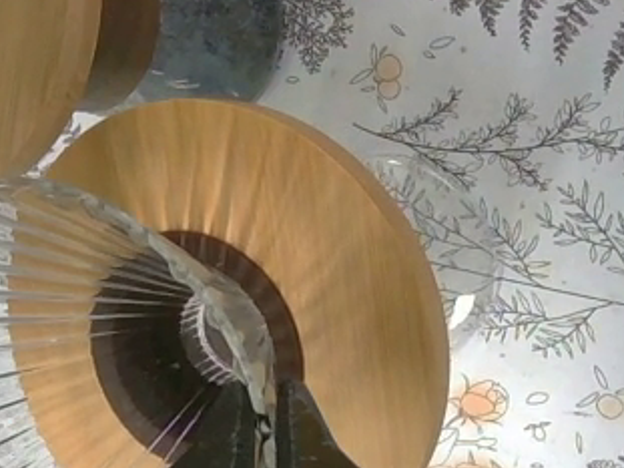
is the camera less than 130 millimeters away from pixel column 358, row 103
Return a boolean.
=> false
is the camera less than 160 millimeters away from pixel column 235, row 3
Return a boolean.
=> false
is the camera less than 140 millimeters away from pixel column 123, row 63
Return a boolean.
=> false
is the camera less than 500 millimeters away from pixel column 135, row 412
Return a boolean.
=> true
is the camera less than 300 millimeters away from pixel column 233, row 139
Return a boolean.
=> true
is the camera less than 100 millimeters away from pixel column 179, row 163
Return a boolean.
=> false
